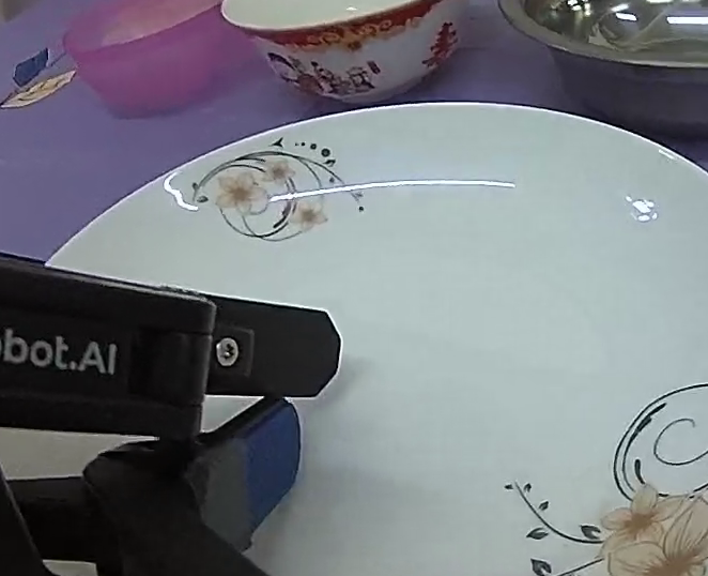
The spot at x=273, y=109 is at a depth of 34.3 centimetres.
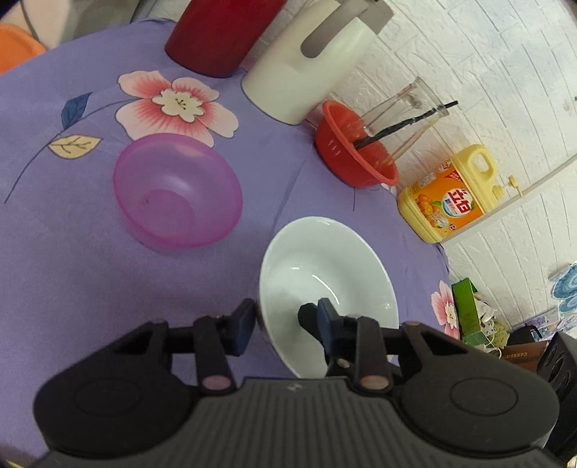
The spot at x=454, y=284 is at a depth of 82.3 centimetres.
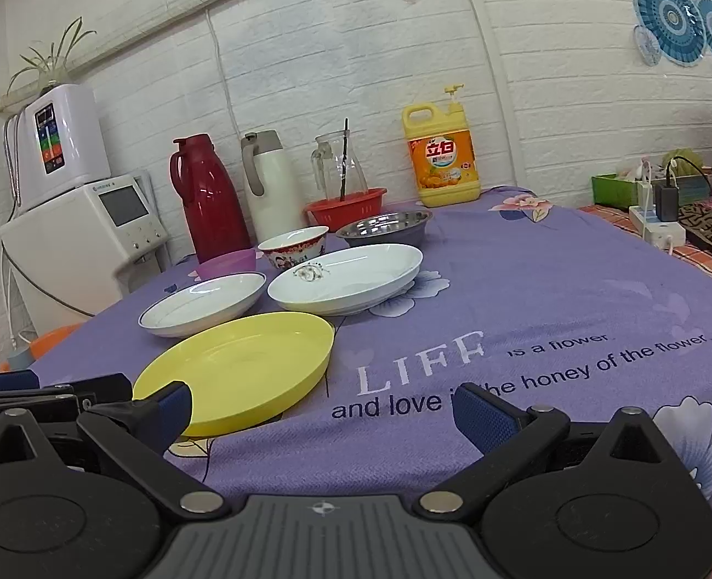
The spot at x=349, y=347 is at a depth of 35.0 centimetres.
